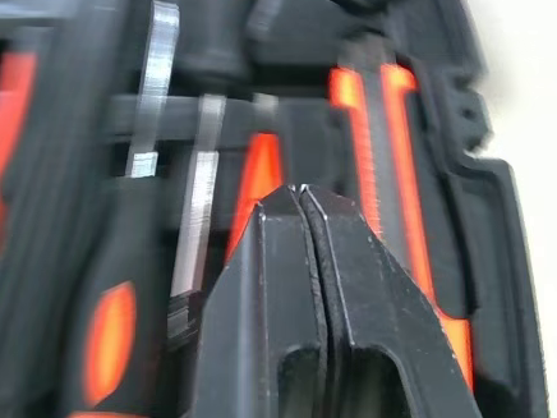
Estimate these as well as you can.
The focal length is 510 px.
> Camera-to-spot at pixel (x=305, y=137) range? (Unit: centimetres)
17.3
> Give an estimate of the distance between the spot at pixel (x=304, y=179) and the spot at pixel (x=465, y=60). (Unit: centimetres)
7.7
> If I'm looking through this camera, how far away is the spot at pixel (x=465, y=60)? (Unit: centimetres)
18.4
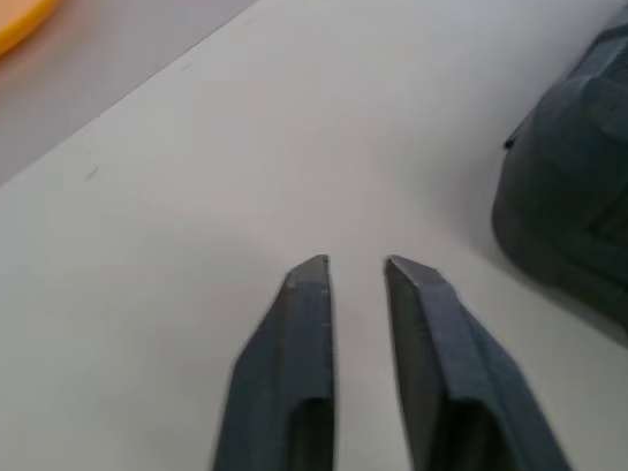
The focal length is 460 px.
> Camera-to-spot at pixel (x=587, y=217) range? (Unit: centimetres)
13.8
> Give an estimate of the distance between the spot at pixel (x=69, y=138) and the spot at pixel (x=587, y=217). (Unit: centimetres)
22.3
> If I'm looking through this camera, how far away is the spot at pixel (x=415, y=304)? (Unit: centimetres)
7.4
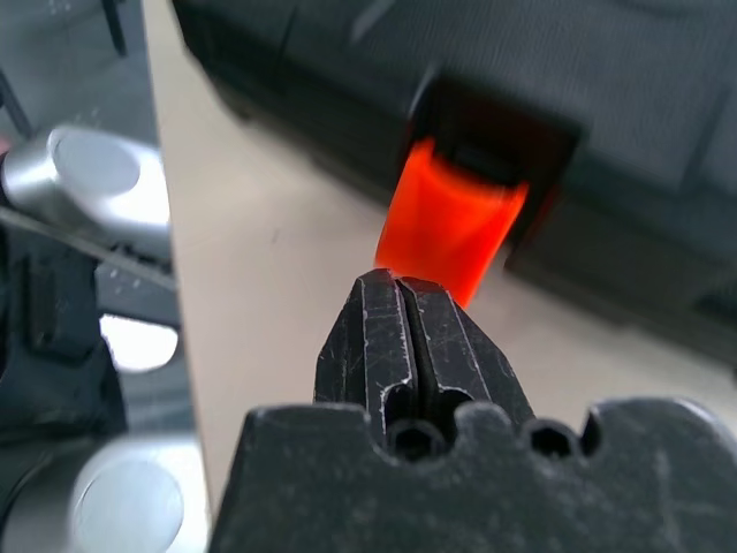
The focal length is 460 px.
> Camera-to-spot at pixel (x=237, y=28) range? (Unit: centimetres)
12.3
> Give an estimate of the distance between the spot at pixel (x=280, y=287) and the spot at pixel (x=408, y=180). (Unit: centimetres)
7.0
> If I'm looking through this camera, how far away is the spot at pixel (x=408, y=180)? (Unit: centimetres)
10.8
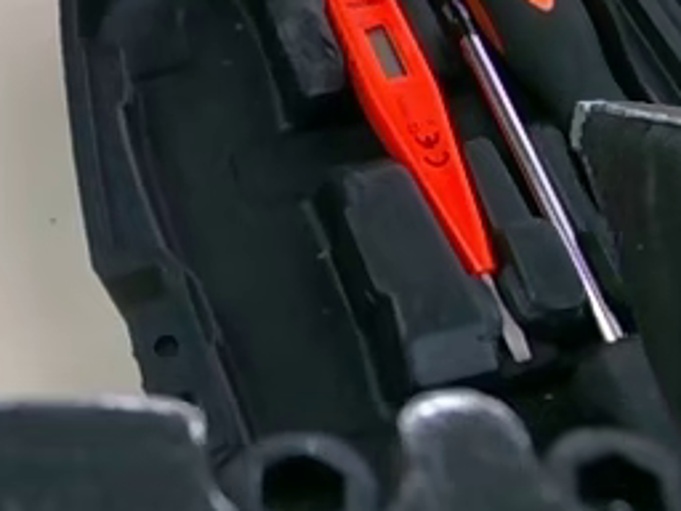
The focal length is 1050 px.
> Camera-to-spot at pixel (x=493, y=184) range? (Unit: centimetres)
24.0
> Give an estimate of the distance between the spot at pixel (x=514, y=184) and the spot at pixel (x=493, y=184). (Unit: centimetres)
0.7
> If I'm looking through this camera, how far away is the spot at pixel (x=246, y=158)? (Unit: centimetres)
25.3
